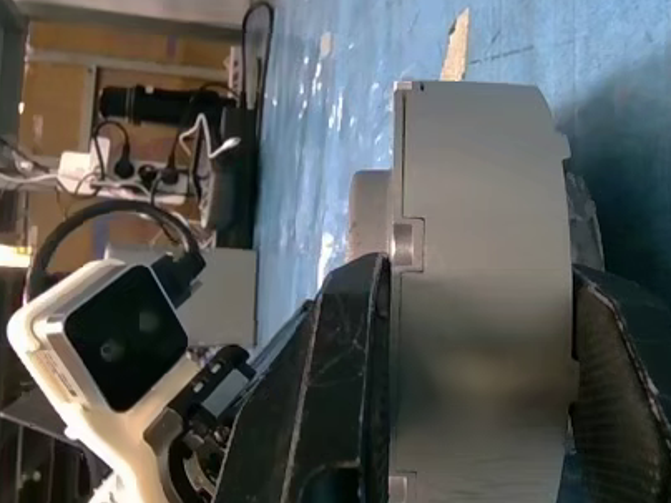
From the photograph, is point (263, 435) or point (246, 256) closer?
point (263, 435)

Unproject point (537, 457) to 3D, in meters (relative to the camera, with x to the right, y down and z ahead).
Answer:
(0.028, 0.029, 0.091)

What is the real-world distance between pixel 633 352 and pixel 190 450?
0.595 feet

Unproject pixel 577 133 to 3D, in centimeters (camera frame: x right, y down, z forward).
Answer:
(5.5, -2.6, 14.2)

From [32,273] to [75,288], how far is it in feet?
0.10

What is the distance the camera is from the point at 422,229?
0.300 feet

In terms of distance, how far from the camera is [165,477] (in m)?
0.23

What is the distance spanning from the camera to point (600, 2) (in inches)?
5.33

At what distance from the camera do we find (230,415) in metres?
0.22

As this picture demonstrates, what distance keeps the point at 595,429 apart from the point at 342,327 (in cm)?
3.4

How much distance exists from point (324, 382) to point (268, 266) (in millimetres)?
613

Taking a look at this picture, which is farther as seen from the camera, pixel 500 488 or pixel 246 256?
pixel 246 256

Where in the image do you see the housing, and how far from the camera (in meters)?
[475,316], 0.088 meters

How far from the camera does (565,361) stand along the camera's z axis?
8.6 cm

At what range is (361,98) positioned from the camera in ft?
1.13

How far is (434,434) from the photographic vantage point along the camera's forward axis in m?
0.09

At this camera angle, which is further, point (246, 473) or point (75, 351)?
point (75, 351)

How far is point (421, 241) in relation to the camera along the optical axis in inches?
3.58
